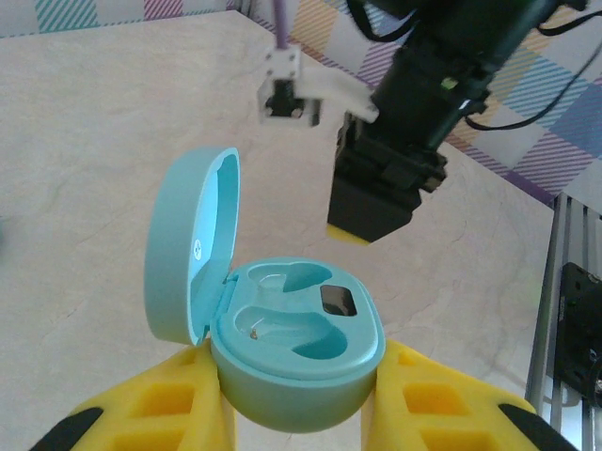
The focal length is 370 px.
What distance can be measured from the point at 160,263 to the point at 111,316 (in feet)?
0.783

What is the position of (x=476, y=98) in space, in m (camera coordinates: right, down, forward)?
(0.105, -0.075, 0.212)

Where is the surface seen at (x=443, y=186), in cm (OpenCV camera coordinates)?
(21.7, -5.9, 54.0)

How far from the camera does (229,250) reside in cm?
11.5

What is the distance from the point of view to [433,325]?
0.360m

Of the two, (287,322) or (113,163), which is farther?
(113,163)

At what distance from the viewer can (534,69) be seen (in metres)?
0.591

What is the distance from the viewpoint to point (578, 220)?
59.8cm

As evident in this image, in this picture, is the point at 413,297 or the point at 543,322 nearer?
the point at 413,297

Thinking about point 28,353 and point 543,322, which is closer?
point 28,353

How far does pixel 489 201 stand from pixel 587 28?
28.7 cm

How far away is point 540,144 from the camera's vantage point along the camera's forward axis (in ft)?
2.087

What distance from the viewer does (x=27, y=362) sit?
23.6 cm

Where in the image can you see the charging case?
(296,348)

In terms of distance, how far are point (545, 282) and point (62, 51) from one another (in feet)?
2.258

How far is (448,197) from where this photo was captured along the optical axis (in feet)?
1.718

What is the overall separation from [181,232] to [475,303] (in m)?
0.403

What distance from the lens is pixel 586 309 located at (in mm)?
414
